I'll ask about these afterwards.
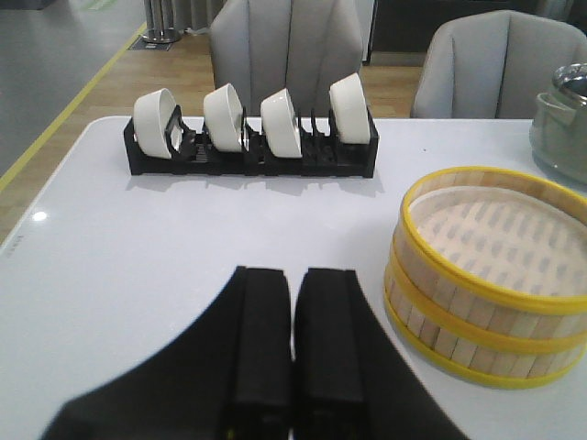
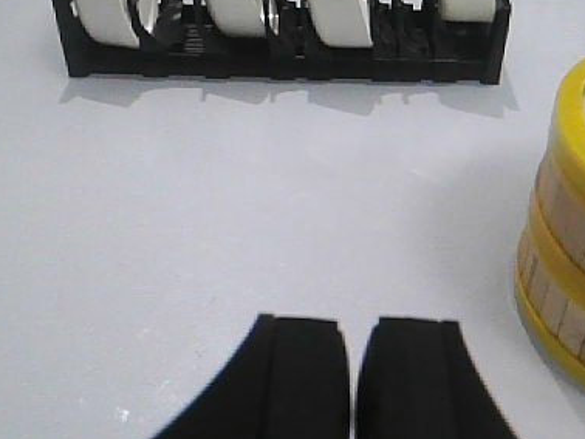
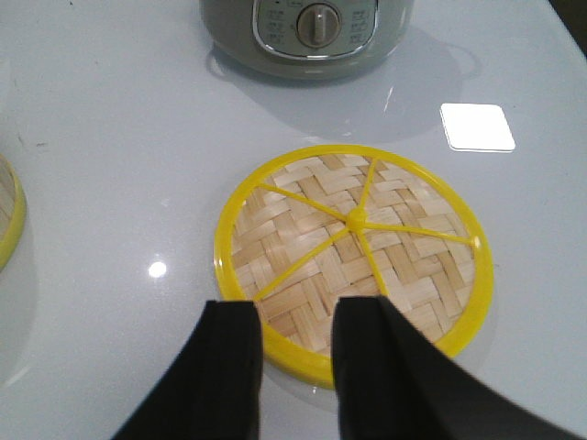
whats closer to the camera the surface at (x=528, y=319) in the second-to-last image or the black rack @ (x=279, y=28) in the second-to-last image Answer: the surface at (x=528, y=319) in the second-to-last image
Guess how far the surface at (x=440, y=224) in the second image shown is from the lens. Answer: 0.557 m
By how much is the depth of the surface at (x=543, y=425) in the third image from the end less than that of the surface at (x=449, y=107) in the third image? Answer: 0.082 m
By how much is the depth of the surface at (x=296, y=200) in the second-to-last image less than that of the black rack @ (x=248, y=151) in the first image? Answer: 0.163 m
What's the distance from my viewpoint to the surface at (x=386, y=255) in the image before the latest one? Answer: 0.534 m
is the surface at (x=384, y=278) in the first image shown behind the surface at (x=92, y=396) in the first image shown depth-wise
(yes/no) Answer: yes
